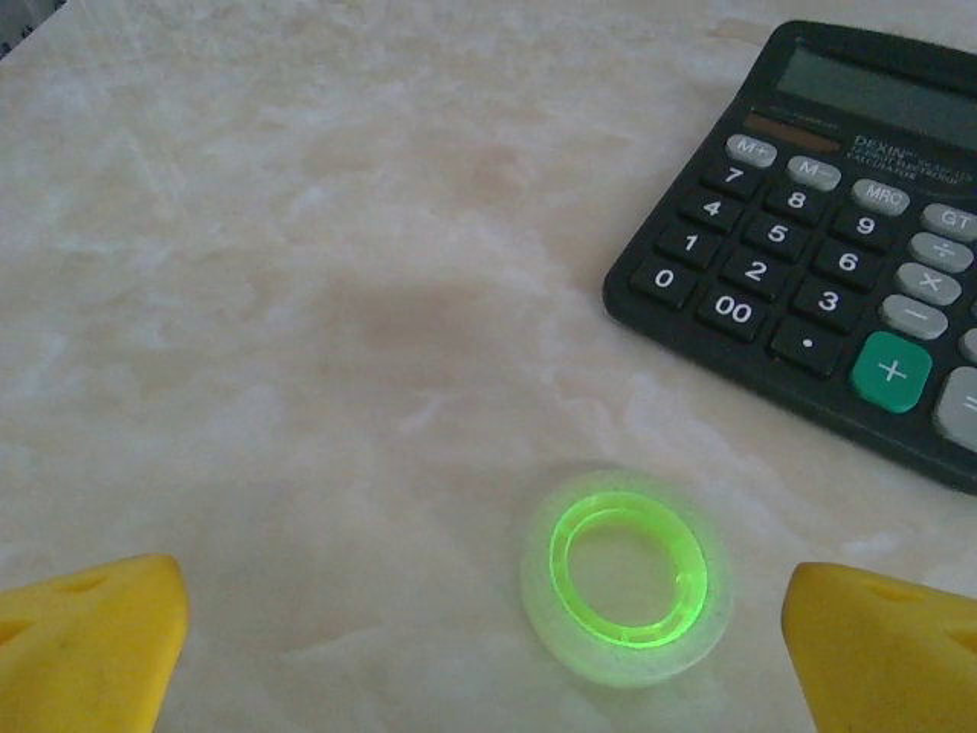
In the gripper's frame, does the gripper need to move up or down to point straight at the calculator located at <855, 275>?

up

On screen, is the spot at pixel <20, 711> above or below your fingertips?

below

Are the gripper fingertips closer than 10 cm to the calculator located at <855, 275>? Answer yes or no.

no

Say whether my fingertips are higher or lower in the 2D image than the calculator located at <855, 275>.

lower

